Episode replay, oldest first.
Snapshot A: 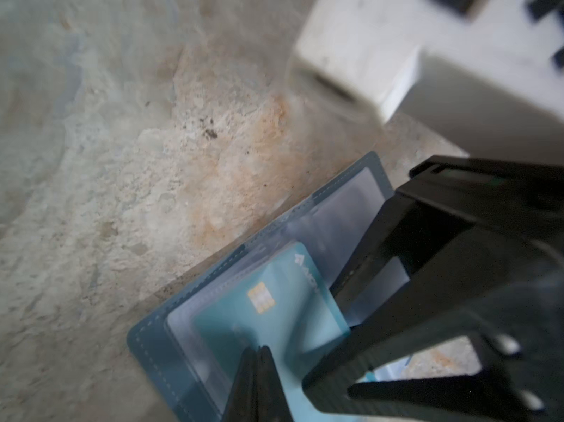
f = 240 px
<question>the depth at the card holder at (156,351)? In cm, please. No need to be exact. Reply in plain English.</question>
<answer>About 8 centimetres.</answer>
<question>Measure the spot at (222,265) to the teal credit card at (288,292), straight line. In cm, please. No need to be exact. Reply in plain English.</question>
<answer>3 centimetres or so.</answer>
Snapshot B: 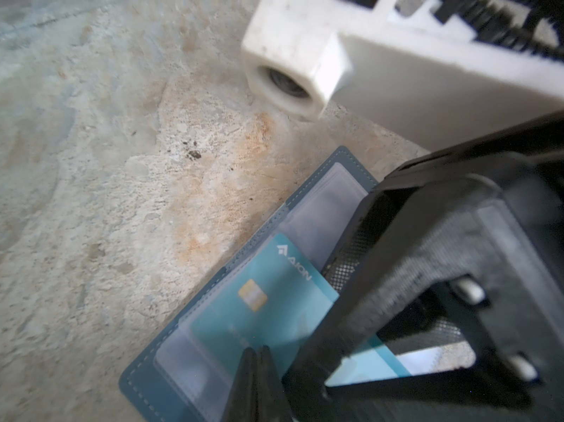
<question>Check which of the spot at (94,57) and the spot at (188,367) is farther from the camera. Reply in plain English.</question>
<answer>The spot at (94,57) lies farther out.</answer>
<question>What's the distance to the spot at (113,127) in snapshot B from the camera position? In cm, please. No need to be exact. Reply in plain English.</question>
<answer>It's roughly 11 centimetres from the lens.</answer>
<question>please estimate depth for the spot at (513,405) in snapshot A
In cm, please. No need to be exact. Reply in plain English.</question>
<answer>Maybe 8 centimetres.</answer>
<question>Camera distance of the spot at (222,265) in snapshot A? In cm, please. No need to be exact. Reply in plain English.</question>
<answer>Its depth is about 10 centimetres.</answer>
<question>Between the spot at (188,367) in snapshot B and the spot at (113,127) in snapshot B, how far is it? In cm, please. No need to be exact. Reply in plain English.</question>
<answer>I'd say 11 centimetres.</answer>
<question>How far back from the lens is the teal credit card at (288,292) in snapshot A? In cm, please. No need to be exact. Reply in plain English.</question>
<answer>10 centimetres from the camera.</answer>
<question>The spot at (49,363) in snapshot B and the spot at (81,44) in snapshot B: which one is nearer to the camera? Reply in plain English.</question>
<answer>I'd say the spot at (49,363) in snapshot B.</answer>
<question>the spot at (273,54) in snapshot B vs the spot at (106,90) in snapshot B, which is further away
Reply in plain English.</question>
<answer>The spot at (106,90) in snapshot B, I'd say.</answer>
